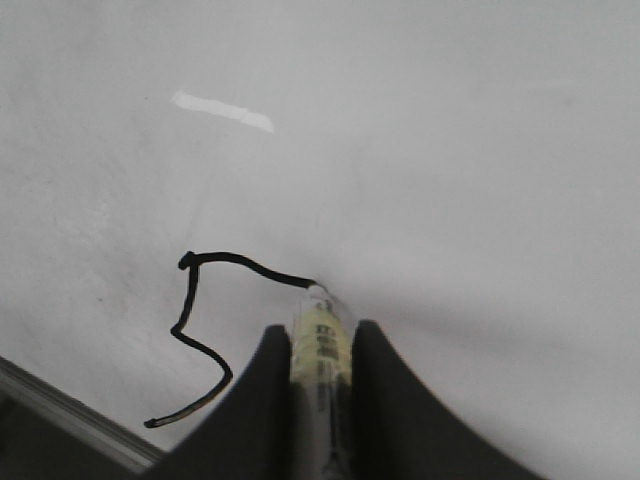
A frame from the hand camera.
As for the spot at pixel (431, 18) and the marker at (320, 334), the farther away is the spot at pixel (431, 18).
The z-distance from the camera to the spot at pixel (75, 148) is 0.23 metres.
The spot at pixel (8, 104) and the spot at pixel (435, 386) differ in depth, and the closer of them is the spot at pixel (435, 386).
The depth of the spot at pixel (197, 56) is 0.20 metres.
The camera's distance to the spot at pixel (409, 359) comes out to 0.19 metres.
